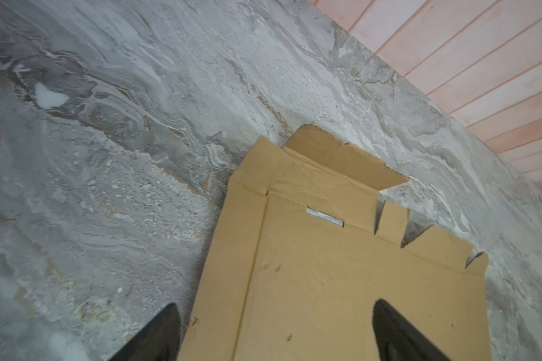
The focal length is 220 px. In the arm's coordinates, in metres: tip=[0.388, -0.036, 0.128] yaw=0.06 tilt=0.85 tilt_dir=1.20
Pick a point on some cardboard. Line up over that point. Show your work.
Cardboard: pixel (298, 276)
Going straight down, the gripper lands at: (218, 287)
Offset right in the image ≈ 0.083 m
Offset up in the image ≈ 0.005 m
Image right, in the arm's axes = (cos(yaw), sin(yaw)) = (cos(0.06), sin(0.06)) = (0.998, 0.060)
Image up, in the arm's axes = (-sin(yaw), cos(yaw)) = (-0.060, 0.998)
Move = offset right · image right + offset up · image up = 0.083 · (0.998, 0.060) + 0.005 · (-0.060, 0.998) = (0.083, 0.010) m
New position = tip + move = (0.388, -0.036) + (0.083, 0.010) = (0.471, -0.026) m
Length of the move = √(0.083² + 0.010²) = 0.084 m
Lined up before the move (within 0.02 m)? 0.084 ≥ 0.02, so no
